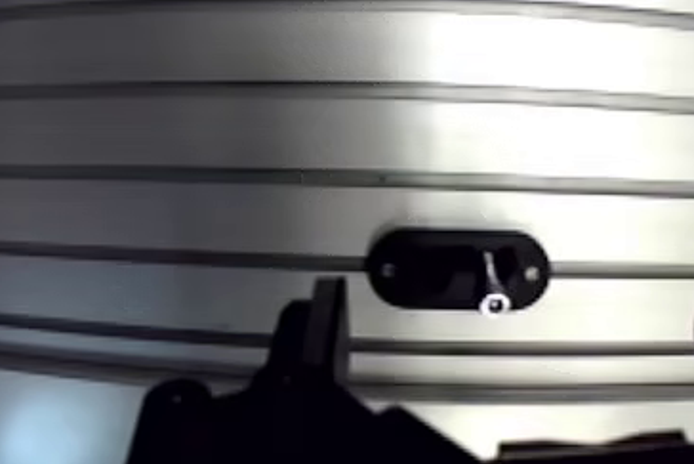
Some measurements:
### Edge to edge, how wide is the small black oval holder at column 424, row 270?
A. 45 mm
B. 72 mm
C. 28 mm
A

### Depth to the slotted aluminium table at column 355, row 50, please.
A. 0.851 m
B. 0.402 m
B

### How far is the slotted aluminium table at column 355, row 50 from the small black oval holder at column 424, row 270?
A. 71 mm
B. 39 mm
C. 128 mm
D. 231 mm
C

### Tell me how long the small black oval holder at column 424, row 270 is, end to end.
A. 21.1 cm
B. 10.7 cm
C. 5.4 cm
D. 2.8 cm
B

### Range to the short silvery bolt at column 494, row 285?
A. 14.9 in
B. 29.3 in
A

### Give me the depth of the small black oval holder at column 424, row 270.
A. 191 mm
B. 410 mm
B

